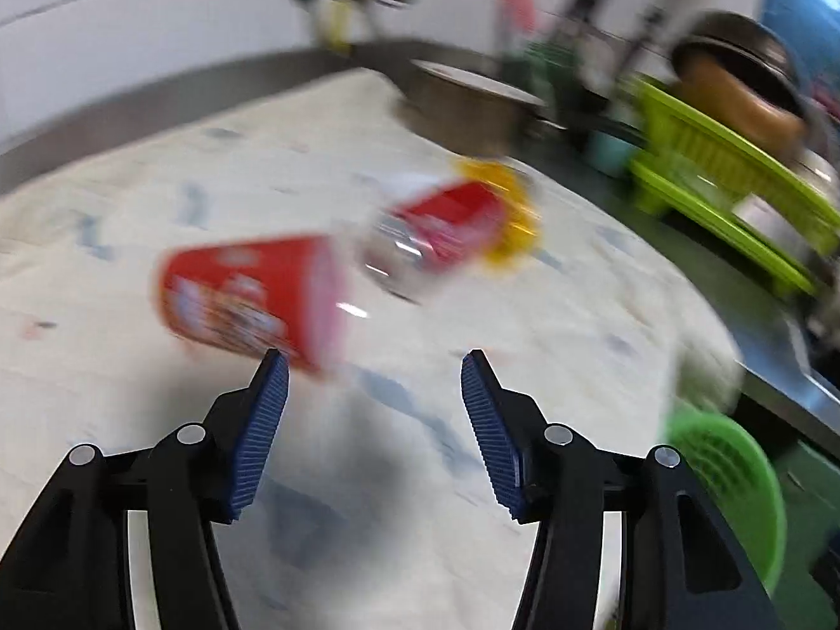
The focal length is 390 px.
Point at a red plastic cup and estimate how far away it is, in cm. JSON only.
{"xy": [251, 303], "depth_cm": 19.5}
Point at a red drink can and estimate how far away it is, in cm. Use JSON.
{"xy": [435, 233], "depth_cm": 25.7}
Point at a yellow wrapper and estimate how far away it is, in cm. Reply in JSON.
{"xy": [511, 217], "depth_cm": 30.4}
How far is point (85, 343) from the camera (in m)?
0.22
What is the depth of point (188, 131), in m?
0.37
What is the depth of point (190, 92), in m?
0.35
